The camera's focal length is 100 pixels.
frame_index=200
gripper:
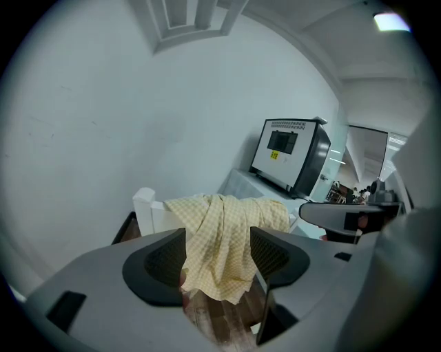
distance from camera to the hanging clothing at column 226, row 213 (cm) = 14
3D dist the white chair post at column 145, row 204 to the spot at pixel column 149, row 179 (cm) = 85
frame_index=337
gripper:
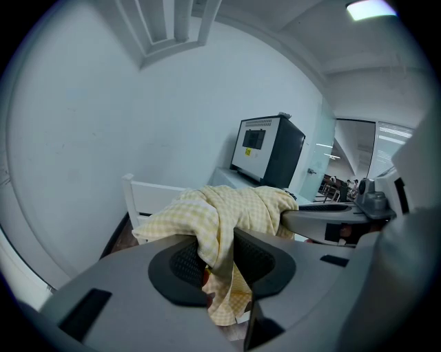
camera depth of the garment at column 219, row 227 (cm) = 9
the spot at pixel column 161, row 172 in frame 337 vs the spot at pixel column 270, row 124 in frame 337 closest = spot at pixel column 270, row 124 in frame 337
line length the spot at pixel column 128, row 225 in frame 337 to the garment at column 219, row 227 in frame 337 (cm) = 138
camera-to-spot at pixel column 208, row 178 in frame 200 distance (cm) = 95
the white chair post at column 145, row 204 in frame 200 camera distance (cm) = 13
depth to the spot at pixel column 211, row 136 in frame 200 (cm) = 82
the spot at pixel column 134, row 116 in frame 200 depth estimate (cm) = 61
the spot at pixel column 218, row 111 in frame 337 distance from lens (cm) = 89
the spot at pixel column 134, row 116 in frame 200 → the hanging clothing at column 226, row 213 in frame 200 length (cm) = 97
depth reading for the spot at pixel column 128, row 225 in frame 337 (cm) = 88
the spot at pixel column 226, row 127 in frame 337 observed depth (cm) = 97
